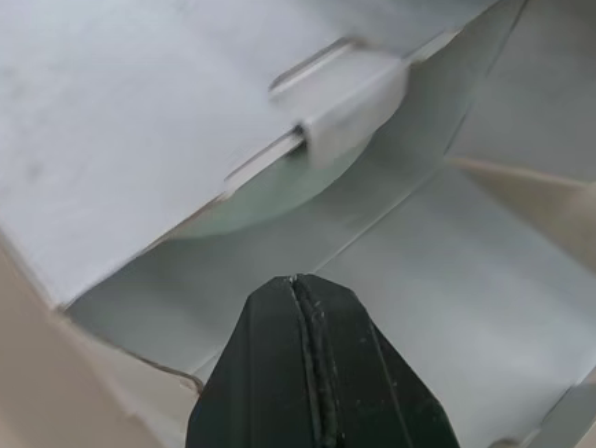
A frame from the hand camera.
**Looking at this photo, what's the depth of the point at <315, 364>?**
about 6.7 centimeters

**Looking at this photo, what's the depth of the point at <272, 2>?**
about 13.6 centimeters

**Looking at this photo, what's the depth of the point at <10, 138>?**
about 10.8 centimeters

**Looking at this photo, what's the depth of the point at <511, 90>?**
about 18.3 centimeters

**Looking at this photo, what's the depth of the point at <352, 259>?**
about 19.9 centimeters

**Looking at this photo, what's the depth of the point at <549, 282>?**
about 19.9 centimeters

